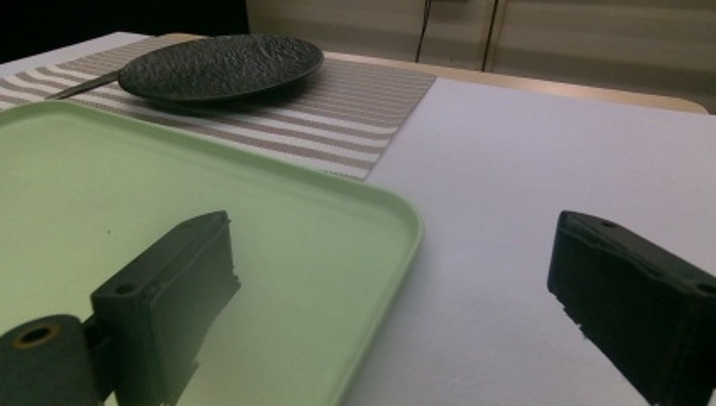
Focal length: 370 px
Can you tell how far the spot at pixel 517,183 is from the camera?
25.0 centimetres
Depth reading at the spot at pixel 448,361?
15.4 centimetres
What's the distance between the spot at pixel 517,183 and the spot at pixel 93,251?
26.1 centimetres
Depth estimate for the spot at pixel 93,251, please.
19.8 centimetres
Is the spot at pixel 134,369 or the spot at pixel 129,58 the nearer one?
the spot at pixel 134,369
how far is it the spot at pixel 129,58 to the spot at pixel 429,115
40.3 centimetres
